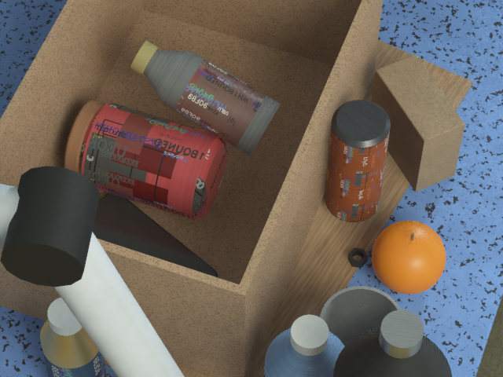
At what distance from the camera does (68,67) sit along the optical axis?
4.777 feet

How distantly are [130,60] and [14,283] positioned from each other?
12.24 inches

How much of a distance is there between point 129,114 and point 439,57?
1.141 feet

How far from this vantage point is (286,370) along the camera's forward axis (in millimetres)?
1245

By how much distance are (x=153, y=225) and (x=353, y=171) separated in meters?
0.202

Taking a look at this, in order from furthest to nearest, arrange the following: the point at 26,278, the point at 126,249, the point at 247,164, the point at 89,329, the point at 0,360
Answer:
1. the point at 247,164
2. the point at 0,360
3. the point at 126,249
4. the point at 89,329
5. the point at 26,278

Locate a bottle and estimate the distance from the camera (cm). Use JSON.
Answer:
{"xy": [207, 95], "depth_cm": 142.1}

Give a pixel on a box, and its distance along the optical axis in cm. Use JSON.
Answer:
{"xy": [418, 122], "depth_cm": 144.9}

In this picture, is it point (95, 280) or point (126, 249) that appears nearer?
point (95, 280)

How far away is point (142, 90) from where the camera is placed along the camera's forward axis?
157.3cm

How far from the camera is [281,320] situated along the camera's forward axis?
1.433 m

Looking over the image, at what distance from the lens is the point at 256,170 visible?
4.988 feet

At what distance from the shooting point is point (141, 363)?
1.125 m

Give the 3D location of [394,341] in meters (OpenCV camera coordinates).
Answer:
(0.099, 0.106, 1.074)

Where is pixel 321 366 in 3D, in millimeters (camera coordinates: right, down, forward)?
(56, 142, 1239)

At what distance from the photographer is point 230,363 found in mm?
1363

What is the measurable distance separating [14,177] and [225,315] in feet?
0.819

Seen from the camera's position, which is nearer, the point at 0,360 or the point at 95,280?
the point at 95,280

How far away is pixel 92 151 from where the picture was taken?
144.4 cm
